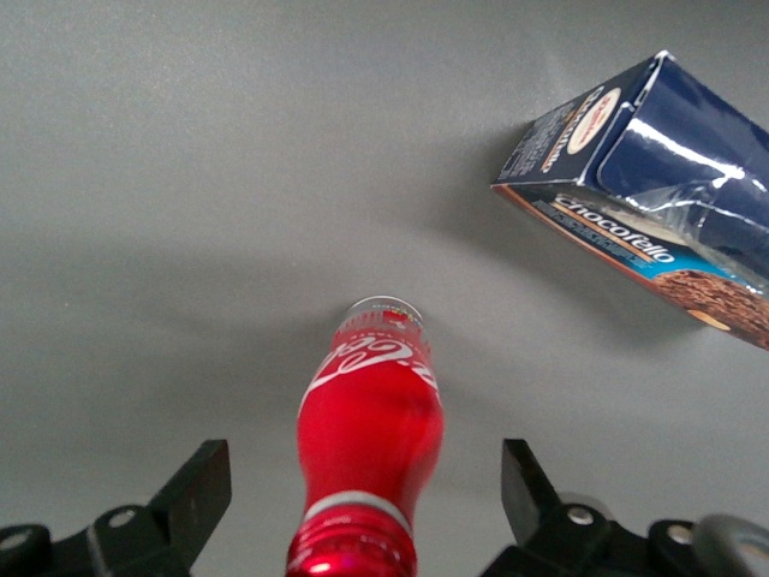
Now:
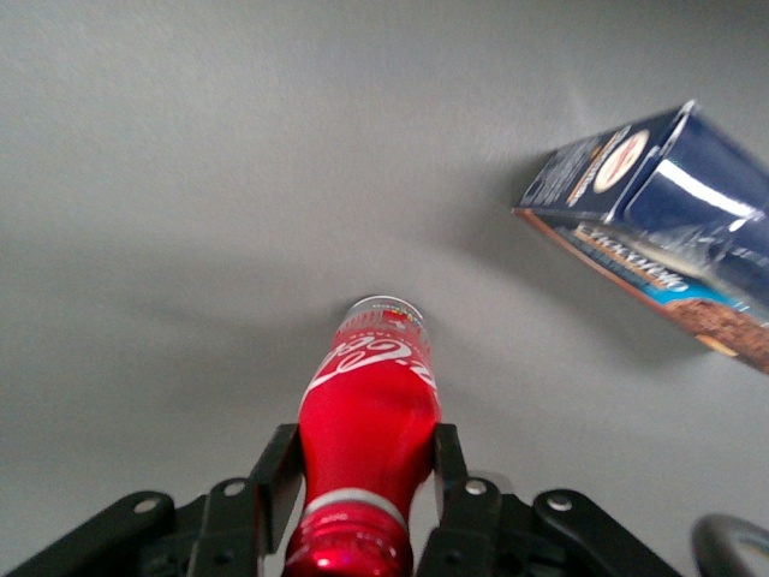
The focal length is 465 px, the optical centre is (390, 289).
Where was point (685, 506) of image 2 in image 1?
[683, 488]
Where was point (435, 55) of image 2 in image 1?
[402, 25]
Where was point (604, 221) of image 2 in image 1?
[577, 184]
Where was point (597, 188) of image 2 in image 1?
[570, 151]
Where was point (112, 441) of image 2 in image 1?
[88, 442]
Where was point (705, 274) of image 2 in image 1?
[688, 242]
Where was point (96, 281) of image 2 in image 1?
[62, 278]
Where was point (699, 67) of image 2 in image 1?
[683, 27]
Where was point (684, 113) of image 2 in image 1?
[656, 65]
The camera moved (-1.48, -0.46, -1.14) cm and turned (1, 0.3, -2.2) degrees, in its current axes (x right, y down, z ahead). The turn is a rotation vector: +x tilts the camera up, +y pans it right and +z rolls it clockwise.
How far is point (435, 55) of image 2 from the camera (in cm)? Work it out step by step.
Same point in image 1: (402, 25)
Lens distortion: small
Without the rotation = (402, 25) rotated by (-1, -0.3, 2.2) degrees = (409, 36)
Parallax in x = 409 - 435 = -26 px
Pixels from centre = 409 - 390 = 19 px
Depth = (focal length × move right - pixels from centre × move ahead) / parallax = (465 × (-1.48) - 19 × (-1.14)) / (-26) = (-688.2 - (-21.66)) / (-26) = -666.54 / (-26) = 25.6 cm
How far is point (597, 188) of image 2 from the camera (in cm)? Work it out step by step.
Same point in image 1: (570, 151)
Lens distortion: small
Without the rotation = (570, 151) rotated by (-1, -0.3, 2.2) degrees = (571, 167)
Parallax in x = 571 - 597 = -26 px
Pixels from centre = 571 - 390 = 181 px
Depth = (focal length × move right - pixels from centre × move ahead) / parallax = (465 × (-1.48) - 181 × (-1.14)) / (-26) = (-688.2 - (-206.34)) / (-26) = -481.86 / (-26) = 18.5 cm
